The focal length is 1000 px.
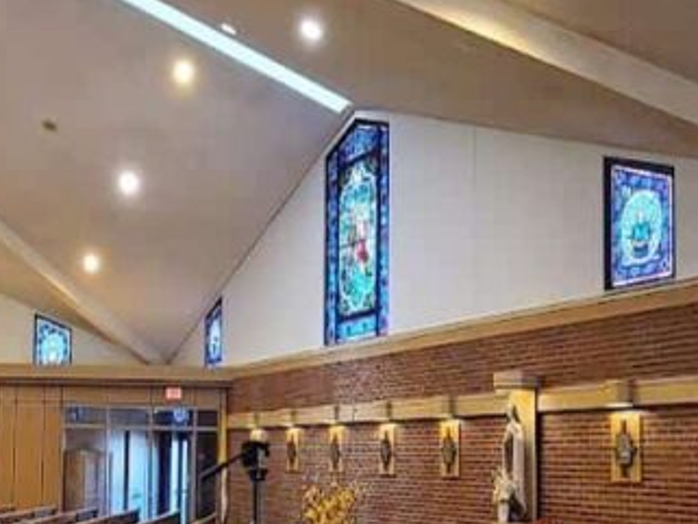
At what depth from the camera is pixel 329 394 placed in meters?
12.0

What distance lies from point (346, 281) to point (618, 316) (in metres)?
4.34

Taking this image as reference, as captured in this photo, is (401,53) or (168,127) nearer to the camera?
(401,53)

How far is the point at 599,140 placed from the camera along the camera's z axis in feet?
27.0

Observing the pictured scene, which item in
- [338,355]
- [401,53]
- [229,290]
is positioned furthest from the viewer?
[229,290]

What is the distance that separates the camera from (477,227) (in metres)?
9.70

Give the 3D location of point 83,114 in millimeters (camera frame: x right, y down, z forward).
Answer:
(-2858, -1548, 10752)

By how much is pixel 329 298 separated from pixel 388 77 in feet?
13.0

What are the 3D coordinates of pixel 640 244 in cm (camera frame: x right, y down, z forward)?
(231, -10, 822)

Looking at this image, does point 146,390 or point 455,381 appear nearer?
point 455,381

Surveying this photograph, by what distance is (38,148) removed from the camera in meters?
11.4

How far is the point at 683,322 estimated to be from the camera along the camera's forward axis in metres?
7.70

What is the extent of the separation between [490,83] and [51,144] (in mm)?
5719

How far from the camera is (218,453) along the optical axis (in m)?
15.0

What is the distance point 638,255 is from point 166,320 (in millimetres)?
8879

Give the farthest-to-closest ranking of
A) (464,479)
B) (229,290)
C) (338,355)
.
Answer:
(229,290) → (338,355) → (464,479)

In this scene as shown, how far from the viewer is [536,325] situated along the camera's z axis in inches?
353

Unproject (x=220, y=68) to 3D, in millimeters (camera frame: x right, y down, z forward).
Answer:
(-1301, -1886, 10146)

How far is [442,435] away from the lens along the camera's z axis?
995 cm

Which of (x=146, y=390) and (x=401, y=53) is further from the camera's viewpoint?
(x=146, y=390)

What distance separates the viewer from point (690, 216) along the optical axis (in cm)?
774

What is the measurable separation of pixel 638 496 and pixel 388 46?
13.1 ft

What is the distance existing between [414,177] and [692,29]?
17.6 ft
